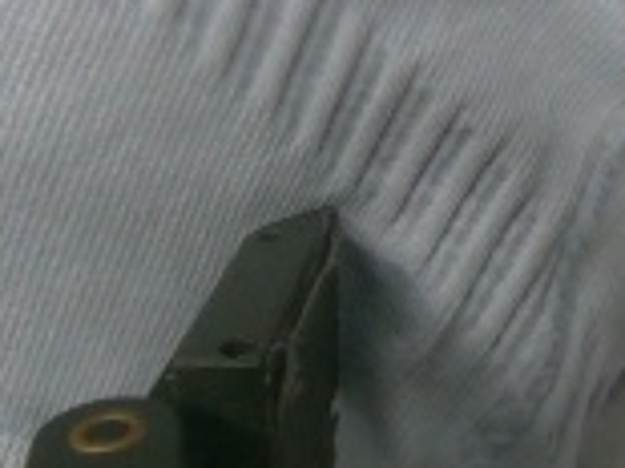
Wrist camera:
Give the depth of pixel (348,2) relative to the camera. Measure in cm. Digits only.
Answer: 11.7
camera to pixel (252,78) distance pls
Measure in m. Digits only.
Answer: 0.101
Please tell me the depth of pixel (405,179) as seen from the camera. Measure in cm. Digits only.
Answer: 10.1
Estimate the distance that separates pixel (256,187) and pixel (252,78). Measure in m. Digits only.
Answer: 0.012
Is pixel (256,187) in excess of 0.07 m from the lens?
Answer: yes
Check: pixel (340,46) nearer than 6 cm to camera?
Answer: no
